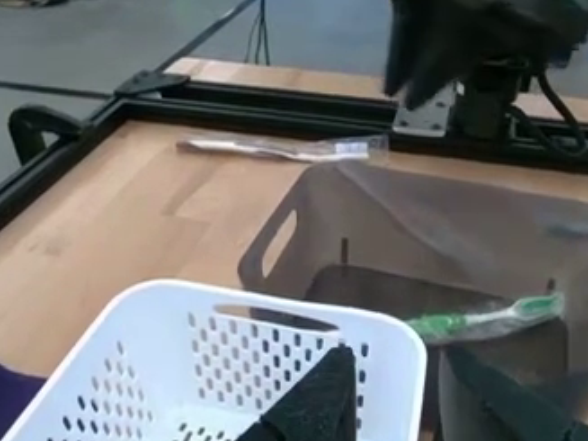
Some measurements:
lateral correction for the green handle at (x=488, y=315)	right
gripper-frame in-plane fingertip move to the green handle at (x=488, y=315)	right by 8 centimeters, then down by 10 centimeters
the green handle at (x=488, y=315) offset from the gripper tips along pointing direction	24 centimeters
